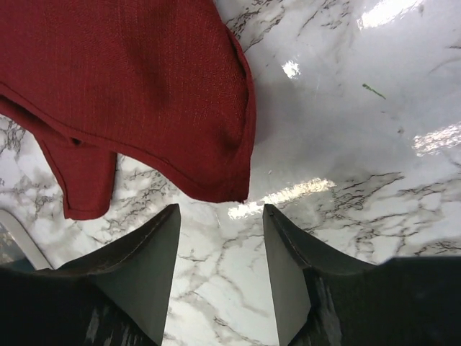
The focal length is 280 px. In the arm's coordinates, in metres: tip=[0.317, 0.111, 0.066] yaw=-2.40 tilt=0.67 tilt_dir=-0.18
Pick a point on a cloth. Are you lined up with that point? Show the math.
Cloth: at (142, 79)
Spot straight below the gripper: (255, 179)
Gap right in the image ≈ -0.064 m
Gap up in the image ≈ 0.065 m
Image right, in the arm's axes = (cos(yaw), sin(yaw)) = (cos(-2.40), sin(-2.40)) = (-0.737, -0.675)
Image up, in the arm's axes = (-sin(yaw), cos(yaw)) = (0.675, -0.737)
Move = gap right * image right + gap up * image up = -0.064 * (-0.737, -0.675) + 0.065 * (0.675, -0.737) = (0.091, -0.005) m
Target = tip + move = (0.317, 0.111) + (0.091, -0.005) = (0.408, 0.106) m
Length of the move = sqrt(0.091^2 + (-0.005)^2) = 0.091 m
Lined up (within 0.02 m)? 0.091 >= 0.02, so no
